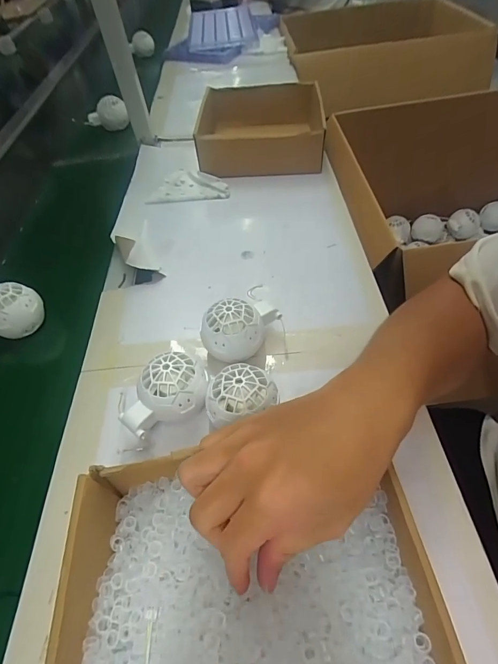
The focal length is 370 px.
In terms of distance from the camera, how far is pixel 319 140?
56.3 cm

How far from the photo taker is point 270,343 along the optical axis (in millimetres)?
400

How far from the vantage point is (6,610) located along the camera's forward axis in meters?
0.296

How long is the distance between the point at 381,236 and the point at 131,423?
0.380 m

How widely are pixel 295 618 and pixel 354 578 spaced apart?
0.042 meters

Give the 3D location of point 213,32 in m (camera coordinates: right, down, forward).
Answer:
(-0.123, -1.051, 1.315)

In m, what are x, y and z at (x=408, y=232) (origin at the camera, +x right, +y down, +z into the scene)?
(0.351, -0.218, 0.821)

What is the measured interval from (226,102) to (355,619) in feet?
2.466

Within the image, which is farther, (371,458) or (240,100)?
(240,100)

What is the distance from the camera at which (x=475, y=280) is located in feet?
1.079

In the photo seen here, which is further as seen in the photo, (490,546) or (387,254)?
(490,546)

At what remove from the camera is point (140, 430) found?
317mm

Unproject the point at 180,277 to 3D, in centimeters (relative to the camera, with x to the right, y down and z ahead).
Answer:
(-8.7, -6.9, 47.5)

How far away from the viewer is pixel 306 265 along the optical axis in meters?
0.483

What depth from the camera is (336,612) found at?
221 mm

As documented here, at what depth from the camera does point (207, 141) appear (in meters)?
0.563

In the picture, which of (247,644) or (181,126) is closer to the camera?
(247,644)

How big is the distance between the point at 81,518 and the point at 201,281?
0.298 m

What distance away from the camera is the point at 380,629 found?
21.0 cm

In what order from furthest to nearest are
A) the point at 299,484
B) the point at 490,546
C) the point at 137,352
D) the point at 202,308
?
1. the point at 490,546
2. the point at 202,308
3. the point at 137,352
4. the point at 299,484

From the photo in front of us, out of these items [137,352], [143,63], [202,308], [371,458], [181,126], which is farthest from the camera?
[143,63]

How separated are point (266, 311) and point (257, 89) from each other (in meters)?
0.505

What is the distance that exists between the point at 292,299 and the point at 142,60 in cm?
104.1
